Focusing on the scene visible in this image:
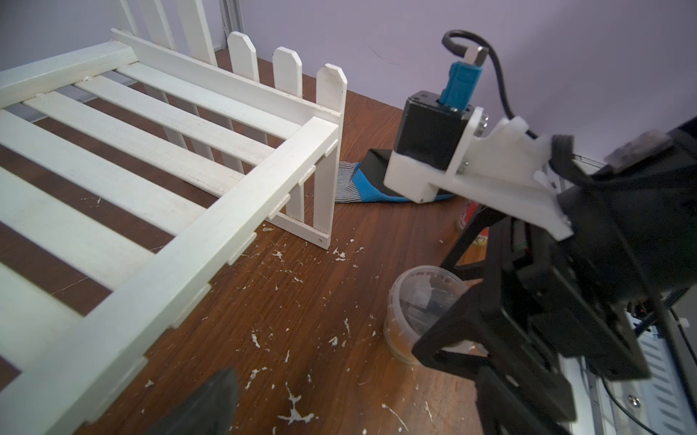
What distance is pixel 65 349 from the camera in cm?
7.6

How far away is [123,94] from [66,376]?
0.640 ft

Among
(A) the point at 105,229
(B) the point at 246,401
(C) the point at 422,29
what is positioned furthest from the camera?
(C) the point at 422,29

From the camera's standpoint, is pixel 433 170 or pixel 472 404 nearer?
pixel 433 170

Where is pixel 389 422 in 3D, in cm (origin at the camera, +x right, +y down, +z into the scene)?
(3.2, 13.9, 19.5)

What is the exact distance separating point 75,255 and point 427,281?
0.706 ft

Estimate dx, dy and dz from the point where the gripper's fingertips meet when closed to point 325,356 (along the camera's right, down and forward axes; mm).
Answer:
(-21, 49, 121)

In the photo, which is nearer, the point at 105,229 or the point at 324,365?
the point at 105,229

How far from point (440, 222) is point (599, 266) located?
0.228 m

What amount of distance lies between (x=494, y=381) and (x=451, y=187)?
8.8cm

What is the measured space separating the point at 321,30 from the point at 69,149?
0.523m

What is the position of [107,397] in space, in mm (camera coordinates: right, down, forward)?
(-78, 48, 79)

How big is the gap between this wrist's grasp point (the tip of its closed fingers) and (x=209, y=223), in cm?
8.5

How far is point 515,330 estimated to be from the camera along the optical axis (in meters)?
0.100

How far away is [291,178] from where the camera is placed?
0.455 ft

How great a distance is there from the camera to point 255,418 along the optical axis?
184mm

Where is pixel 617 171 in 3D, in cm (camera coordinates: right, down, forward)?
(11.9, -2.7, 10.9)

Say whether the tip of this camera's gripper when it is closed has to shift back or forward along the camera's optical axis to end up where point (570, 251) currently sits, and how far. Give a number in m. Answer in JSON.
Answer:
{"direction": "forward", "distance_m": 0.018}

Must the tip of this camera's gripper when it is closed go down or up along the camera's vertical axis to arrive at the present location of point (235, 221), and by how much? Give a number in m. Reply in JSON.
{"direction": "up", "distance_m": 0.057}

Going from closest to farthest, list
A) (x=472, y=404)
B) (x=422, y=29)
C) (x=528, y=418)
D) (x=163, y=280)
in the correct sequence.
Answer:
1. (x=528, y=418)
2. (x=163, y=280)
3. (x=472, y=404)
4. (x=422, y=29)

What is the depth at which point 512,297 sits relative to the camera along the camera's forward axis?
106 mm

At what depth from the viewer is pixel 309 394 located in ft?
0.650

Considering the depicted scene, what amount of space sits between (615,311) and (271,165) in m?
0.184

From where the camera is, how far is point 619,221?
10.2cm

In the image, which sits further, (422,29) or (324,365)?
(422,29)

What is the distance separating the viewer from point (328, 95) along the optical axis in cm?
16.7

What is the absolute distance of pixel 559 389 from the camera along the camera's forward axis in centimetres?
11.1
